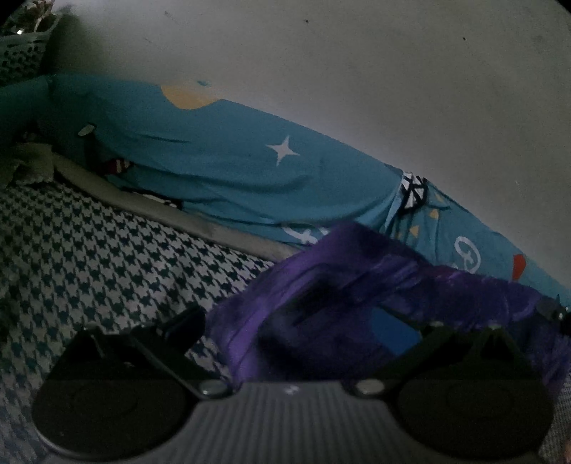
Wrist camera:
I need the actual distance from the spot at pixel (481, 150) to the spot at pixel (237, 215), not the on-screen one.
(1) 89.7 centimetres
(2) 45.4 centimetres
2
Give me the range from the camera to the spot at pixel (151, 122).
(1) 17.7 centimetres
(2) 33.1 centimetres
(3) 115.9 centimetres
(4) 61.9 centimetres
2
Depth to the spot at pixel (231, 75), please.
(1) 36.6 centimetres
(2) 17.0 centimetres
1
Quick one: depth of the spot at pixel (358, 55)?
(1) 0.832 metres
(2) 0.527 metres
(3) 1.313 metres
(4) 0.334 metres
4
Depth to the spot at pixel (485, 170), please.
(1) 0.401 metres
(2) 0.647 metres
1
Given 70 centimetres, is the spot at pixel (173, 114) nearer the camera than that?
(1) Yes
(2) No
1
